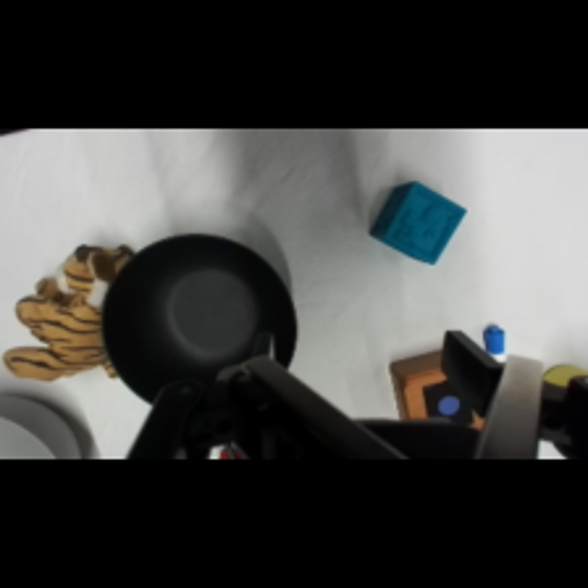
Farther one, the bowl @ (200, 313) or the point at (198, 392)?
The farther one is the bowl @ (200, 313).
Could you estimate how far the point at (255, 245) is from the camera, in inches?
Roughly 12.9 in.
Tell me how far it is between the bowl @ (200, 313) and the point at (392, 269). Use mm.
That's roughly 210 mm.
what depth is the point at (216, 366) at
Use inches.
About 13.7 in.
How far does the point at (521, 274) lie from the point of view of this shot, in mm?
Maybe 344 mm.
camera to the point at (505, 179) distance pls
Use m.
0.322 m.
